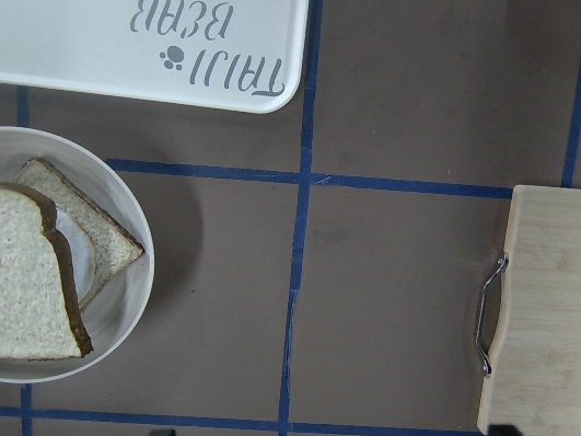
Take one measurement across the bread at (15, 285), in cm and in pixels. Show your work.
Real span ~ 12.8 cm
Endpoints: (15, 185), (15, 358)
Span in pixels = 358 - 185 = 173 px
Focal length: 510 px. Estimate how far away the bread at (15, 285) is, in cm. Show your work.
Depth = focal length * real span / span in pixels = 510 * 12.8 / 173 = 37.7 cm
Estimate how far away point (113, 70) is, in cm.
42.6
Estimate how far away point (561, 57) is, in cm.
43.7
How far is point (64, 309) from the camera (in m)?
0.366
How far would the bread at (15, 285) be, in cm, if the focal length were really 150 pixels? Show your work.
Depth = focal length * real span / span in pixels = 150 * 12.8 / 173 = 11.1 cm
